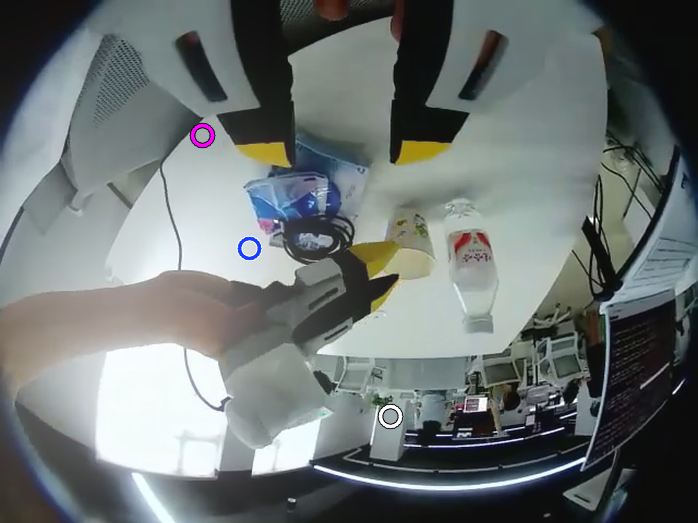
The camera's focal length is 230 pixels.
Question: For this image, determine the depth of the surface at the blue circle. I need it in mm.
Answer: 449 millimeters

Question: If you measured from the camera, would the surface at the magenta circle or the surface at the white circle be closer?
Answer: the surface at the magenta circle

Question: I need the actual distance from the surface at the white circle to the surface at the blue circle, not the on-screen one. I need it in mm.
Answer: 6374 millimeters

